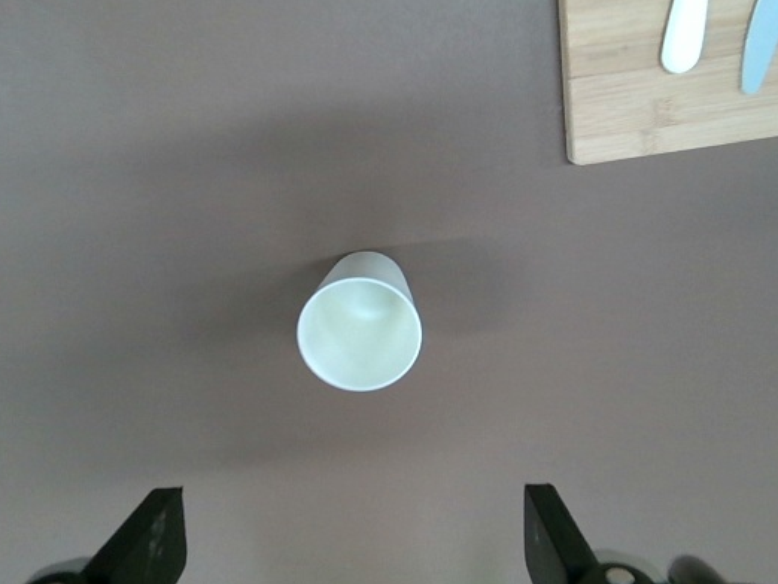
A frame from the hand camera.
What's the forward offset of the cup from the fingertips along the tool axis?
In the gripper's forward direction, the gap from the tips to the cup measures 257 millimeters.
